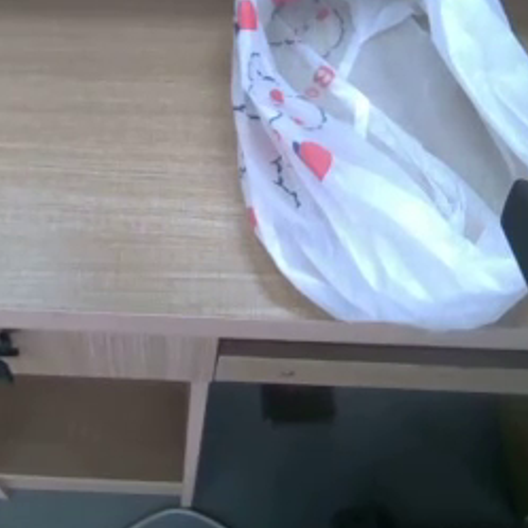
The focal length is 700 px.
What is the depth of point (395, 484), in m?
0.997
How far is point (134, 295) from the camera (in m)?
0.420
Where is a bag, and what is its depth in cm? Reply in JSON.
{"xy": [378, 164], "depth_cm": 38.2}
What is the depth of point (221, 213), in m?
0.453
